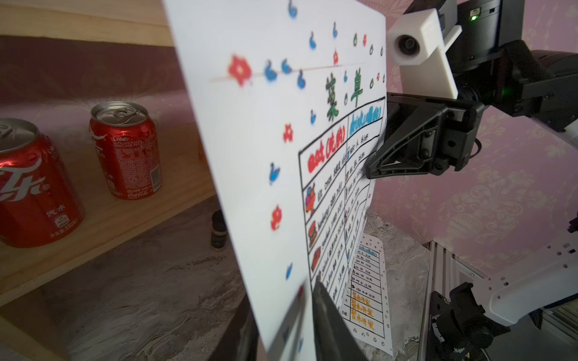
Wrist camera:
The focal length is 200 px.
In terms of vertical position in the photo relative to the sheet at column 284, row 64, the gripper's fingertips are further down.
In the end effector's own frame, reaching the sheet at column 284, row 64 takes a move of 0.0 inches to the left, 3.5 inches up and 0.5 inches forward.
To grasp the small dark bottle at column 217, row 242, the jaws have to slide left.
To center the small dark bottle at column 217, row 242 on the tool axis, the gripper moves 6.4 inches to the left and 10.0 inches down.
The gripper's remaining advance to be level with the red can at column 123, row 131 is 6.4 inches.
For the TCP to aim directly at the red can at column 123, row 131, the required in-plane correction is 7.2 inches to the left and 1.2 inches up.
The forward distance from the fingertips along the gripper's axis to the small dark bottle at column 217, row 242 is 11.7 inches.
